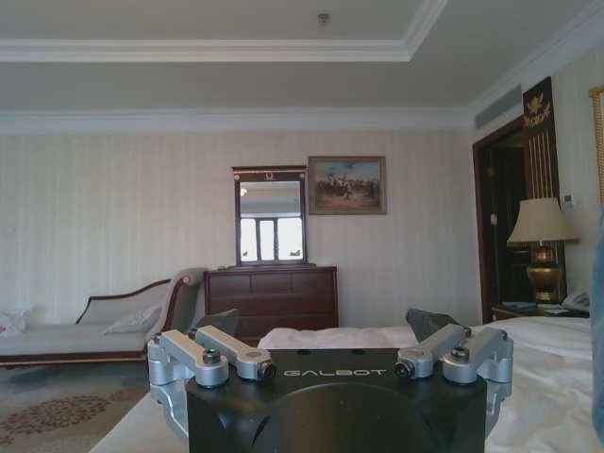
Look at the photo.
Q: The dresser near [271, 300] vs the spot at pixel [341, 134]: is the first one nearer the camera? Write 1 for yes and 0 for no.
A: 1
